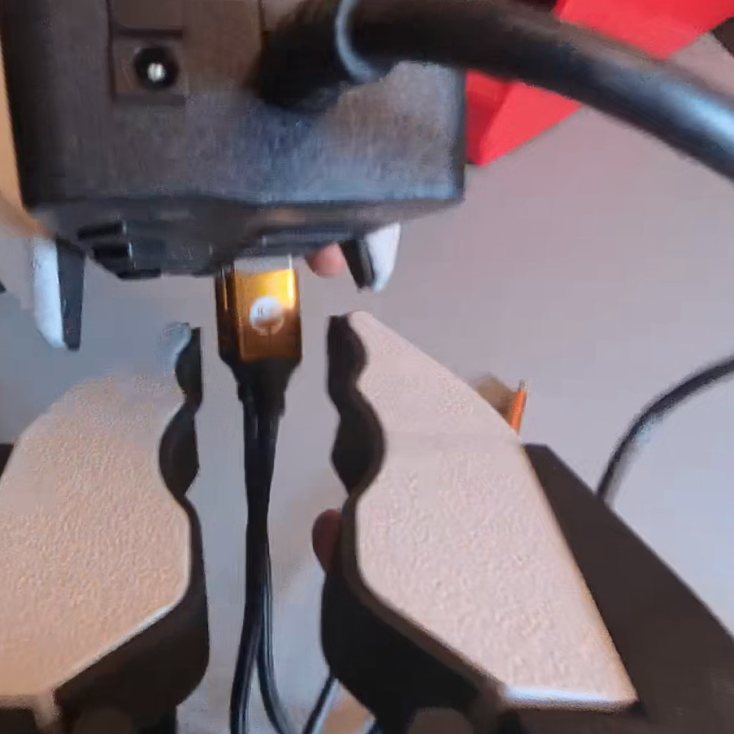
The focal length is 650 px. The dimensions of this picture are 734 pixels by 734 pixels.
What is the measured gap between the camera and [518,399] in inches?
11.07

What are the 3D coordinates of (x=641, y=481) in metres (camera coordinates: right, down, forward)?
(0.104, 0.046, 0.277)

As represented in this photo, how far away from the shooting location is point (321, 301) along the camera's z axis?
0.299m

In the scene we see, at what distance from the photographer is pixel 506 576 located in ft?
0.254

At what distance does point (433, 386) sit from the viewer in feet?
0.358

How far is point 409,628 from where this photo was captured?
0.069 m

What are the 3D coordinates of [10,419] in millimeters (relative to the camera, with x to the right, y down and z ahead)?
(-145, 22, 243)

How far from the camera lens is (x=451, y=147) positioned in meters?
0.069

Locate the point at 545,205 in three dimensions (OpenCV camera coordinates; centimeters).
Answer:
(8.6, -8.2, 35.3)

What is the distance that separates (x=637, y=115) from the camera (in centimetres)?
5.4

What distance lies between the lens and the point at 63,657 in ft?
0.202

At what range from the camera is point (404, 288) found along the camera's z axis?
1.020ft
